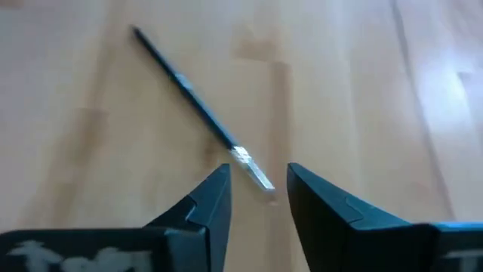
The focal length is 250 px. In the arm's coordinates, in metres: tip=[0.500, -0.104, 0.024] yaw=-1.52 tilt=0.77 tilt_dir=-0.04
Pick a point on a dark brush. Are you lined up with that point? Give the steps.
Dark brush: at (189, 90)
Going straight down, the gripper lands at: (254, 188)
Error right in the image ≈ -0.040 m
Error up in the image ≈ 0.058 m
Image right, in the arm's axes = (cos(yaw), sin(yaw)) = (cos(-1.52), sin(-1.52)) = (0.051, -0.999)
Image up, in the arm's axes = (-sin(yaw), cos(yaw)) = (0.999, 0.051)
Move = error right × image right + error up × image up = -0.040 × (0.051, -0.999) + 0.058 × (0.999, 0.051) = (0.056, 0.043) m
Target = tip + move = (0.500, -0.104) + (0.056, 0.043) = (0.556, -0.061) m
Distance to move = √(0.056² + 0.043²) = 0.071 m
Lined up (within 0.02 m)? 0.071 ≥ 0.02, so no
